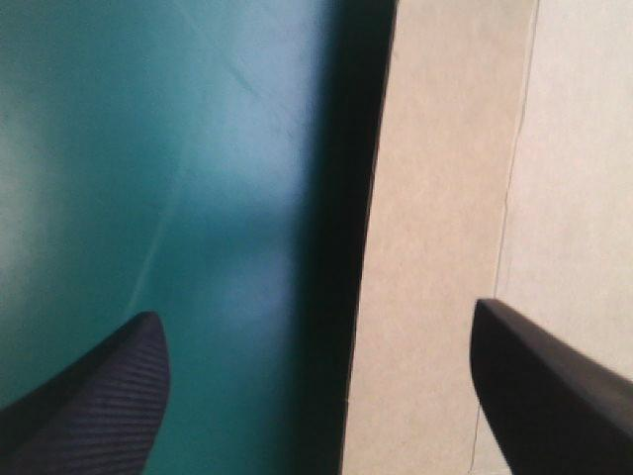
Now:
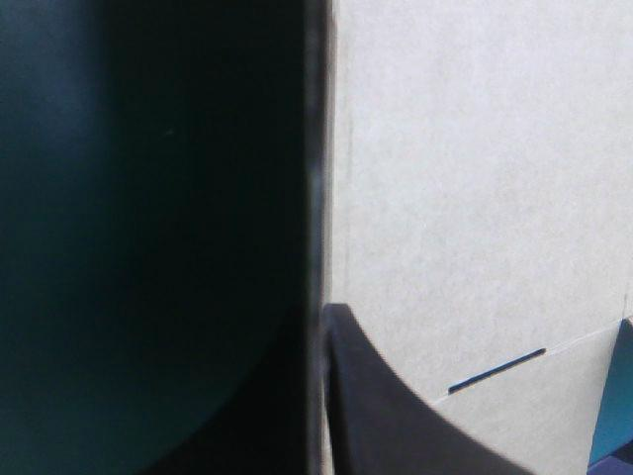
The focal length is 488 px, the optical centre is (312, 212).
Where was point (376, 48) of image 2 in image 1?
[521, 232]
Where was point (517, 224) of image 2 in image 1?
[618, 352]
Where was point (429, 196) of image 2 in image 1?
[552, 323]
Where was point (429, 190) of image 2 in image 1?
[552, 319]
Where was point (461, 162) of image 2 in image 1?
[575, 303]
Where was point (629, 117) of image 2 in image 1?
out of view
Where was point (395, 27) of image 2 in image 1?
[533, 221]
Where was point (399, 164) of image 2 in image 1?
[532, 300]
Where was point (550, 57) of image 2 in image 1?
out of view
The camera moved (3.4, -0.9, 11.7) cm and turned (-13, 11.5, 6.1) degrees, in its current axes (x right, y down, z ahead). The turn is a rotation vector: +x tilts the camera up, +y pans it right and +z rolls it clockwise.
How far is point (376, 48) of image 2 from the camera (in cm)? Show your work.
Same point in image 1: (521, 232)
Lens distortion: small
Corrected for the turn = (521, 232) rotated by (13, -11.5, -6.1) degrees = (411, 106)
Shift in y = 106 − 48 = 58 px
Pixels from centre = 106 − 212 = -106 px
Depth = (focal length × move down − pixels from centre × move ahead) / shift = (488 × (-0.9) − (-106) × 11.7) / 58 = (-439.2 − (-1240.2)) / 58 = 801 / 58 = 13.8 cm
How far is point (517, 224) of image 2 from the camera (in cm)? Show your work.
Same point in image 1: (618, 352)
Lens distortion: small
Corrected for the turn = (618, 352) rotated by (13, -11.5, -6.1) degrees = (494, 206)
Shift in x = 494 − 517 = -23 px
Pixels from centre = 494 − 312 = 182 px
Depth = (focal length × move right − pixels from centre × move ahead) / shift = (488 × 3.4 − 182 × 11.7) / (-23) = (1659.2 − 2129.4) / (-23) = -470.2 / (-23) = 20.4 cm
